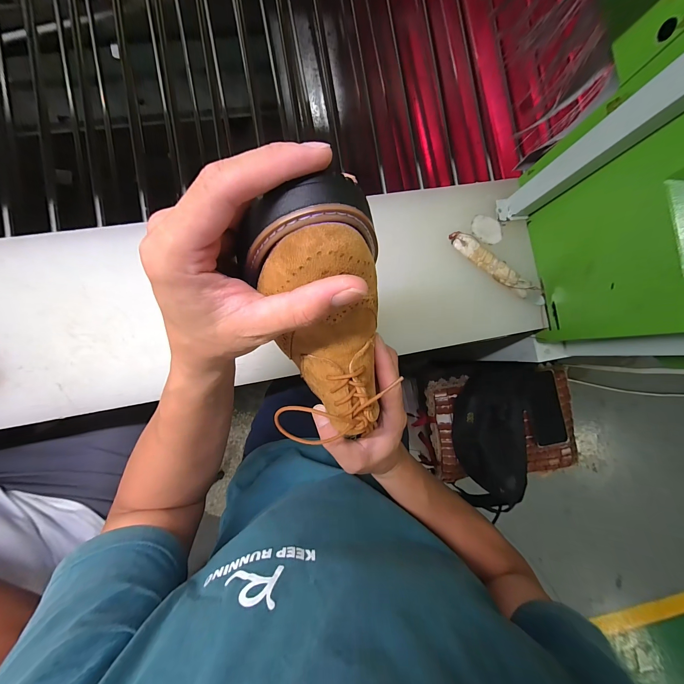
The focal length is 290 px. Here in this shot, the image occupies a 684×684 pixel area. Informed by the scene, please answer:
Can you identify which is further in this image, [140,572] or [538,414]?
[538,414]

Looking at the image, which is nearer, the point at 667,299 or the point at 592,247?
the point at 667,299

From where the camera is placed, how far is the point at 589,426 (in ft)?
4.006

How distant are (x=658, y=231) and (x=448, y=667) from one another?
16.47 inches

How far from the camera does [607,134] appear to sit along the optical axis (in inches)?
11.78

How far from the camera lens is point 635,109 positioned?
27.1cm

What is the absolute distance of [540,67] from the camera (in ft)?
1.348

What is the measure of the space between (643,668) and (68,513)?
210.4cm

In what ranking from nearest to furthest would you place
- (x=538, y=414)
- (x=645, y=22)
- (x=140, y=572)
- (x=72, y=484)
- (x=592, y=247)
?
(x=140, y=572) < (x=645, y=22) < (x=592, y=247) < (x=72, y=484) < (x=538, y=414)

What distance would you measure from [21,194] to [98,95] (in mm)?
349

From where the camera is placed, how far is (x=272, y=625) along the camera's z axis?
0.191m

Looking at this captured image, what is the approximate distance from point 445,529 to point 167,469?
311 millimetres

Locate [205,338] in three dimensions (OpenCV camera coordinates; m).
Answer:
(-0.081, -0.002, 0.173)

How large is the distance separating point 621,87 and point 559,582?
1727 millimetres

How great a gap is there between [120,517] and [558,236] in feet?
2.039

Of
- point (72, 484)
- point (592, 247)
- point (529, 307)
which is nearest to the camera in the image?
point (592, 247)

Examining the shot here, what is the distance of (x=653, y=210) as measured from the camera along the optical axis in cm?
29.6

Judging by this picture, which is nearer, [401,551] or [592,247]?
[401,551]

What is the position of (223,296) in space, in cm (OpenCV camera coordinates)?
(-6.6, -2.5, 16.3)

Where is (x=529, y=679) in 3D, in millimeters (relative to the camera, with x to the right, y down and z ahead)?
(128, 231, 200)

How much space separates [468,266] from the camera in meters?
0.432

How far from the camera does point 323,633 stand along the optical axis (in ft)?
0.618

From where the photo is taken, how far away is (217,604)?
0.662 ft
